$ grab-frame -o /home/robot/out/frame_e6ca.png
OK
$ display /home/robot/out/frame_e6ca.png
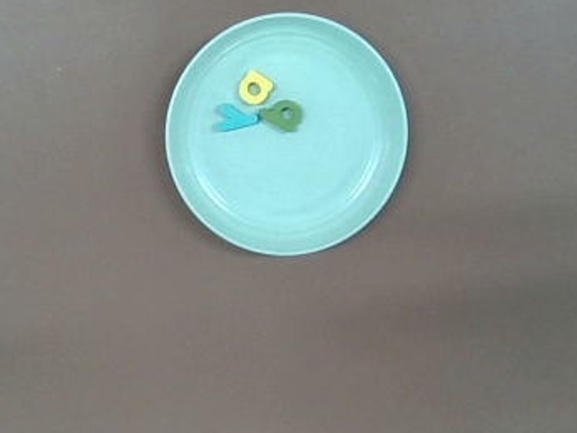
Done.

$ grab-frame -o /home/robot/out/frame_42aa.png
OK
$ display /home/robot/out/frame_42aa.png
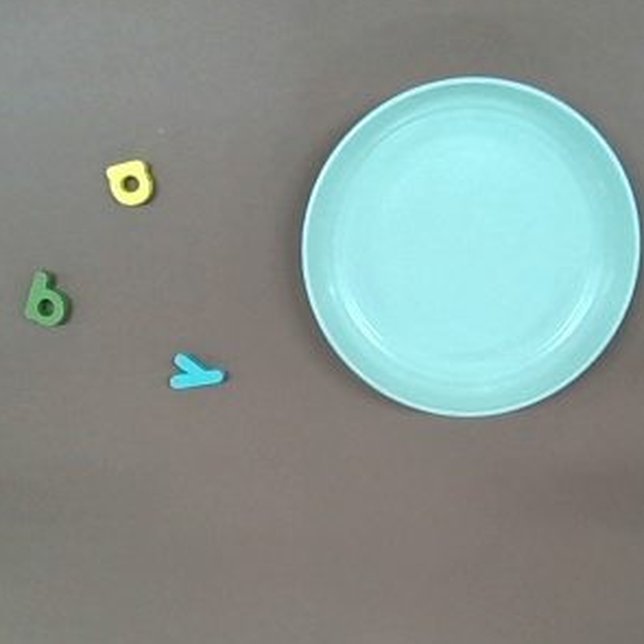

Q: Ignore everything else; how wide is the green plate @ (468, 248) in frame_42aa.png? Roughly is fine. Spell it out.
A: eight inches
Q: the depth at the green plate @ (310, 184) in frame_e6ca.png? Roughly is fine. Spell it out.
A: twenty-two inches
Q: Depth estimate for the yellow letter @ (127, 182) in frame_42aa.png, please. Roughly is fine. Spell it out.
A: twenty inches
